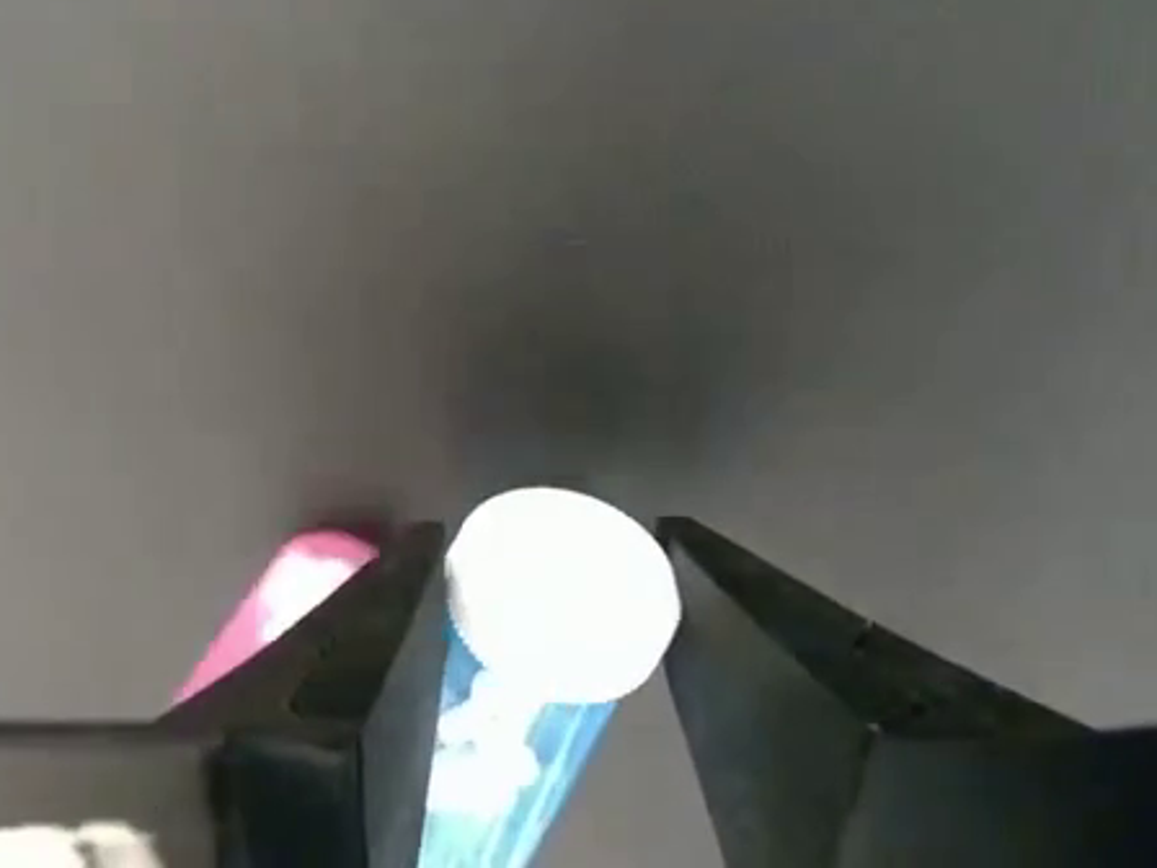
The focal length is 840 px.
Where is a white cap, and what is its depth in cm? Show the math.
Pixel: (556, 567)
Edge pixels: (454, 538), (664, 649)
Size in pixels = sqrt((664 - 454)^2 + (649 - 538)^2) = 238 px
Physical size ≈ 2.6 cm
Depth = focal length * physical size / size in pixels = 840 * 2.6 / 238 = 9.2 cm
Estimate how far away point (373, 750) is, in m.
0.061
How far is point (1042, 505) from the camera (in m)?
0.112
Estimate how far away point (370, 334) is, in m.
0.116
